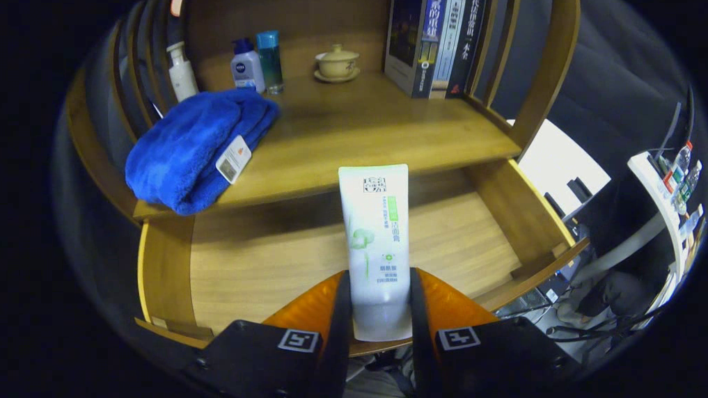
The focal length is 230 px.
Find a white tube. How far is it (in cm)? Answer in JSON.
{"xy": [373, 186], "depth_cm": 13.4}
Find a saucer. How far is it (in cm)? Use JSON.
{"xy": [355, 73], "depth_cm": 40.7}
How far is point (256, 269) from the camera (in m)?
0.27
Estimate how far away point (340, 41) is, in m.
0.39
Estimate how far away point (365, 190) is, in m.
0.13
